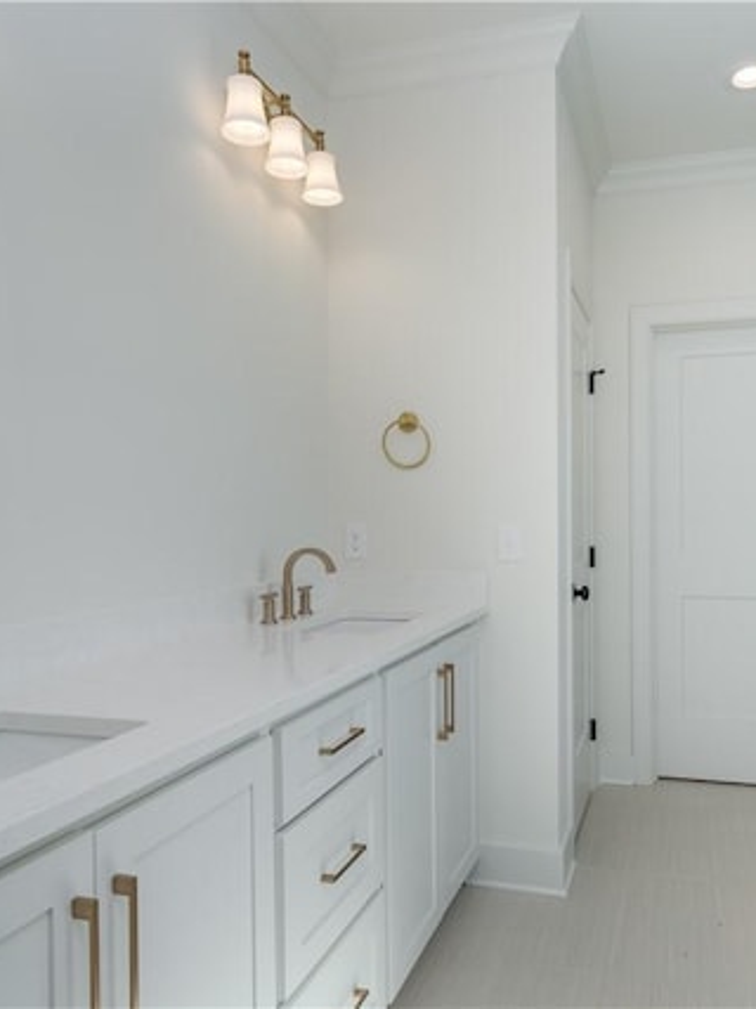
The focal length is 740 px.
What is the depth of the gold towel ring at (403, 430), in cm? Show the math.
Edges: (405, 410), (405, 471)
True size ≈ 20.0 cm
Apparent size = 471 - 410 = 61 px
Distance = focal length · true size / apparent size = 740 · 20.0 / 61 = 242.6 cm
